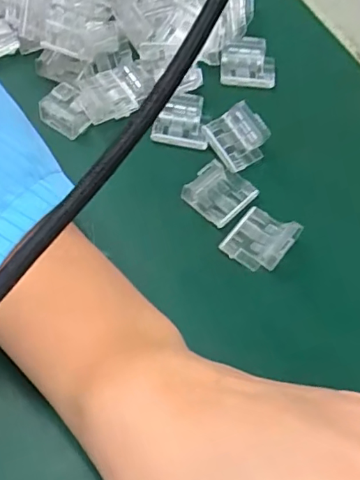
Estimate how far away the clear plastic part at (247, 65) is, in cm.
28.1
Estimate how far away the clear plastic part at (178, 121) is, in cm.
26.4
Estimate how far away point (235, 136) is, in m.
0.251
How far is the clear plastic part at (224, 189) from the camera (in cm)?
24.4
